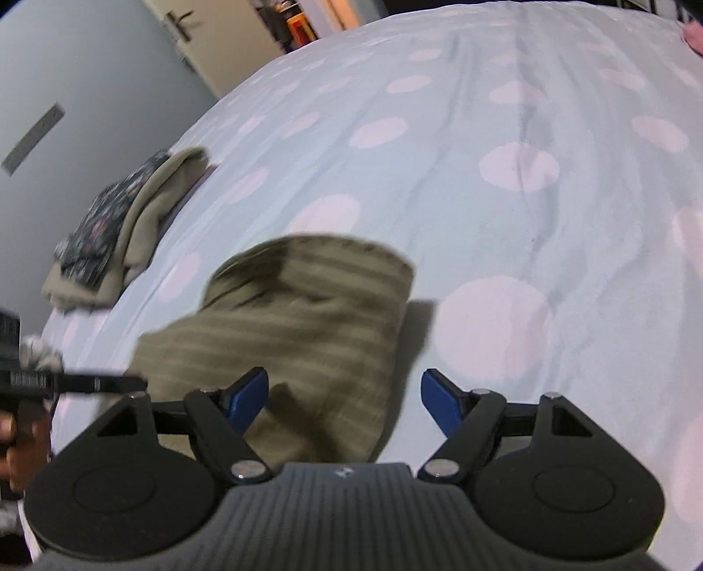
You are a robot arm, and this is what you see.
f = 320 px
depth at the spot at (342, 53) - 65 centimeters
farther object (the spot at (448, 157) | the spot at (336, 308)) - the spot at (448, 157)
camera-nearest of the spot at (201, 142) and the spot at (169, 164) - the spot at (169, 164)
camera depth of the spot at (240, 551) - 4 centimeters
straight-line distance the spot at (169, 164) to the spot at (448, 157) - 42 centimeters
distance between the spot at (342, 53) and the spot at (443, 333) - 80 centimeters
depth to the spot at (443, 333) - 17 centimeters
